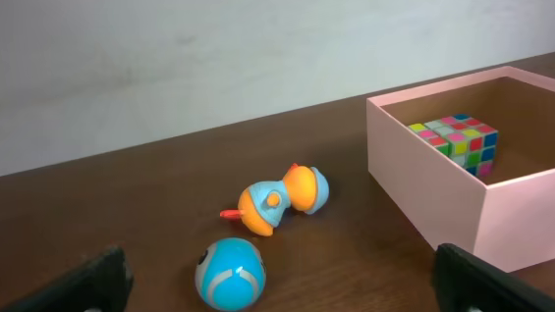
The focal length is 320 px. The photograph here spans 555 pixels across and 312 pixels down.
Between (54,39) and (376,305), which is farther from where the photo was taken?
(54,39)

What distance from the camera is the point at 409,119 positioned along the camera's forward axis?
1.261 feet

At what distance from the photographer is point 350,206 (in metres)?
0.370

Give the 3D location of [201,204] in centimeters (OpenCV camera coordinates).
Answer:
(-9.9, 6.4, 42.2)

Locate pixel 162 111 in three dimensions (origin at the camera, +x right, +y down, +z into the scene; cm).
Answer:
(-21.4, -8.3, 59.5)

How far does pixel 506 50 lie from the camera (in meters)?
0.656

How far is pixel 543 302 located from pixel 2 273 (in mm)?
496

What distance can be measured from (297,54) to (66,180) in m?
0.459

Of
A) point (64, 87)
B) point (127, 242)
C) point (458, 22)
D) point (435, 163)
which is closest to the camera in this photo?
point (435, 163)

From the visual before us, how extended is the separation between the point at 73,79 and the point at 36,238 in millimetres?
270

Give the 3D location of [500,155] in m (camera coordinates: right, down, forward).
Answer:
(0.282, -0.001, 0.394)

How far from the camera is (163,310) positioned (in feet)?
0.963

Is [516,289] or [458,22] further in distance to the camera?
[458,22]

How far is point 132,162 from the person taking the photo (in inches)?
22.12

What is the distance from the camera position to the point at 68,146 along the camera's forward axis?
1.955 ft

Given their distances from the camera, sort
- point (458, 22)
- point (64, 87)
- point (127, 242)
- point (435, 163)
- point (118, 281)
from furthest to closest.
1. point (458, 22)
2. point (64, 87)
3. point (127, 242)
4. point (435, 163)
5. point (118, 281)

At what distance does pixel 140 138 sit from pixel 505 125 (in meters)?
0.590

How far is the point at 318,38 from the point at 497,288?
0.568m

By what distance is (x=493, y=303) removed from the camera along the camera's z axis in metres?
0.069

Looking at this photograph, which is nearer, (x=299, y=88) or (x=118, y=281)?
(x=118, y=281)

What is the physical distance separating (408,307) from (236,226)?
199 millimetres

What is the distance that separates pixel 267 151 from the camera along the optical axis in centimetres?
51.3

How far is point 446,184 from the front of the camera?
251 millimetres
